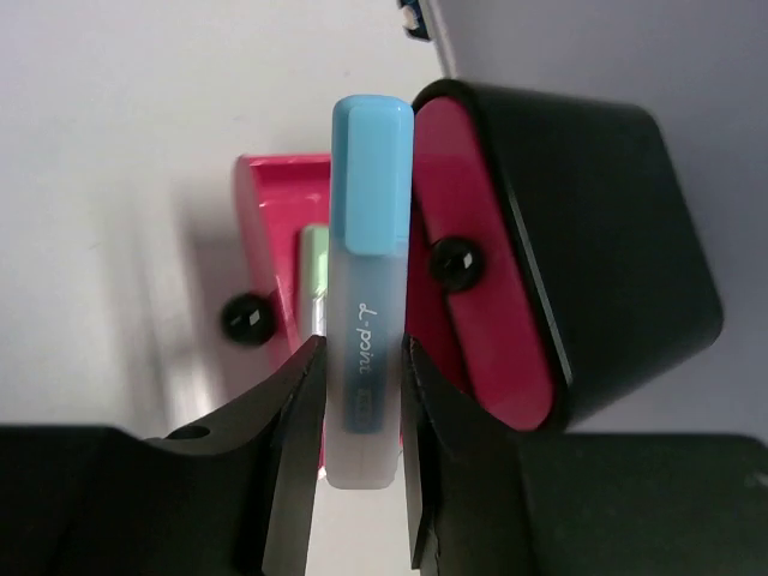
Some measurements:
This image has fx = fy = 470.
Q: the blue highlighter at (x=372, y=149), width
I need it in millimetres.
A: 23 mm wide.
